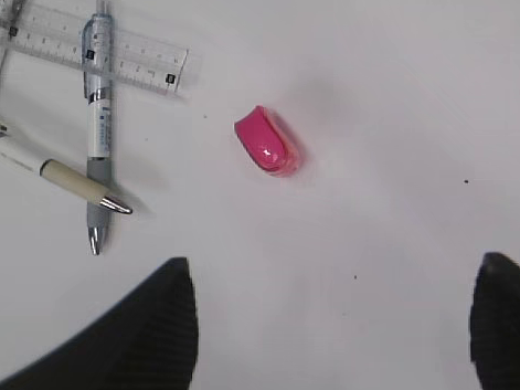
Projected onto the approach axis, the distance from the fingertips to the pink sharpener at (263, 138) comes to 16cm.
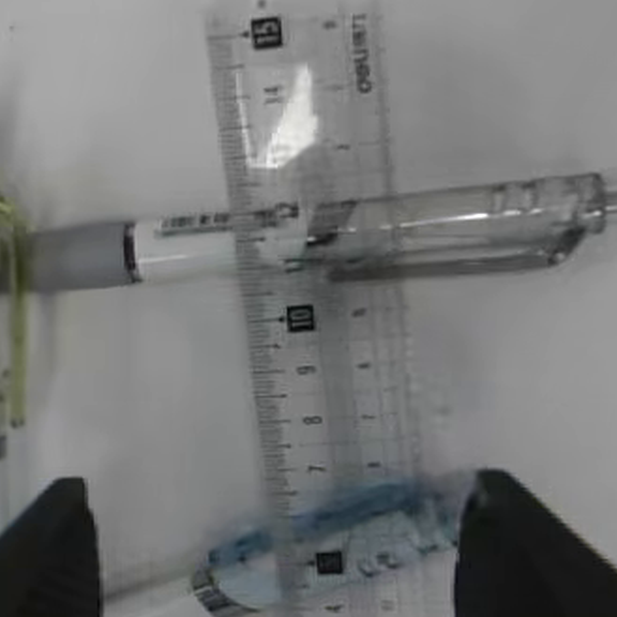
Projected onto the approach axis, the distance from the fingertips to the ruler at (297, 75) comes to 7cm.
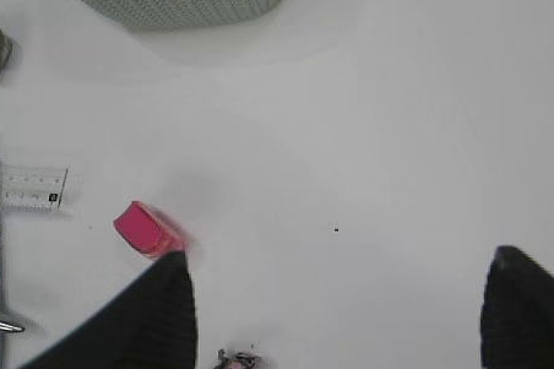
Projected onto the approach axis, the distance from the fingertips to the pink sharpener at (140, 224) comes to 19cm.
